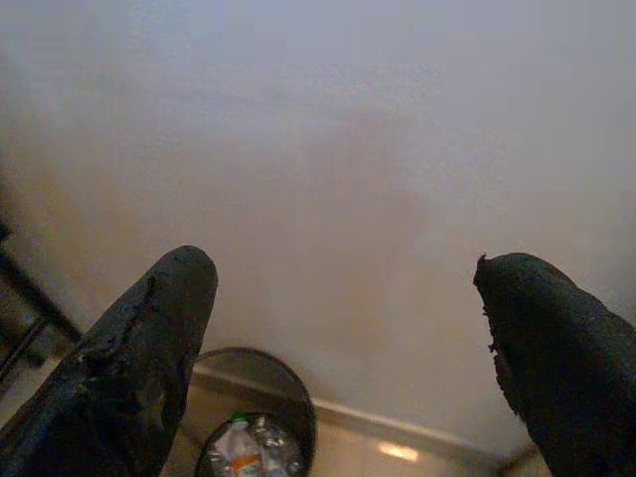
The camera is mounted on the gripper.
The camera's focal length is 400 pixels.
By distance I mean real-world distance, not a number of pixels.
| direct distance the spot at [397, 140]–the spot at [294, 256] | 185 mm |
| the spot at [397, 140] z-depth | 294 mm |
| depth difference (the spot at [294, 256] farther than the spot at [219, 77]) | 138 mm |
